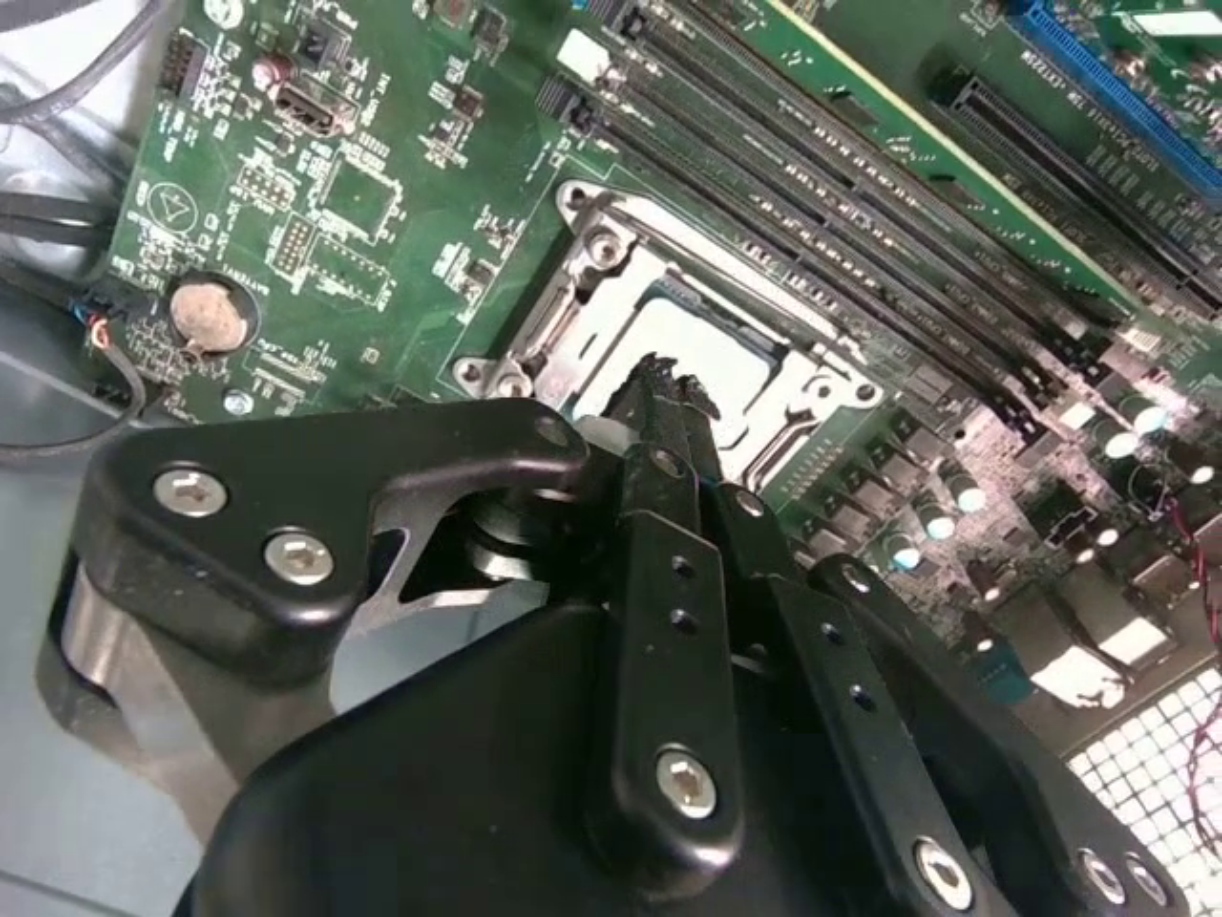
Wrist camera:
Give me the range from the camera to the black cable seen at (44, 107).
13.4 cm
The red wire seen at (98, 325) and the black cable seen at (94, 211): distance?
4.0 cm
